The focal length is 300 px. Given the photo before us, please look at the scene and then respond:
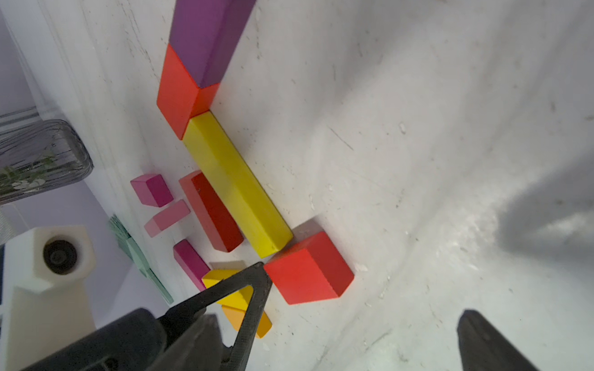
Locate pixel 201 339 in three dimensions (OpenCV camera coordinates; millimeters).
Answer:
(-26, 40, 93)

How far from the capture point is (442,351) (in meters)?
0.14

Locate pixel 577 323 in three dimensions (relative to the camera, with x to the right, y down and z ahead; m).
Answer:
(0.091, 0.042, 0.091)

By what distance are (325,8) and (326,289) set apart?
125mm

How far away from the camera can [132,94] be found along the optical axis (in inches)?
10.92

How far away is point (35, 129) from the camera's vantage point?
54.3cm

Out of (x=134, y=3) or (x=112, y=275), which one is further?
(x=112, y=275)

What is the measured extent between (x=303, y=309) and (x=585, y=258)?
0.18 metres

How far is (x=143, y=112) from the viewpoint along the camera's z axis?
277 mm

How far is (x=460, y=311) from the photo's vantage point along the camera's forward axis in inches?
4.91

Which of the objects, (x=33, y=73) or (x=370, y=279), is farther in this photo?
(x=33, y=73)

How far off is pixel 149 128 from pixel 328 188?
20.6cm

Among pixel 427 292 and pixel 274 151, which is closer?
pixel 427 292

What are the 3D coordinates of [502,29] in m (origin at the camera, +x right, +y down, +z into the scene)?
(0.053, -0.037, 0.069)

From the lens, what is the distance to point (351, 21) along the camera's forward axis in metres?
0.10

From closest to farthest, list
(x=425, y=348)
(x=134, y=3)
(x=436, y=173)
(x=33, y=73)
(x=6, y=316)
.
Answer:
(x=436, y=173) < (x=425, y=348) < (x=6, y=316) < (x=134, y=3) < (x=33, y=73)

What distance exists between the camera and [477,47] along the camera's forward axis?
0.07 meters

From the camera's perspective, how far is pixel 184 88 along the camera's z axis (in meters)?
0.17

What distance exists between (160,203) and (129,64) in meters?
0.13

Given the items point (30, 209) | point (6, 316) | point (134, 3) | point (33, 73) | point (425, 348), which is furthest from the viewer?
point (30, 209)

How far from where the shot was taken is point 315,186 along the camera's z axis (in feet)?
0.51

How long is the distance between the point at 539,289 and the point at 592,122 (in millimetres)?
57

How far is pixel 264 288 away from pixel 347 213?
9.4 centimetres
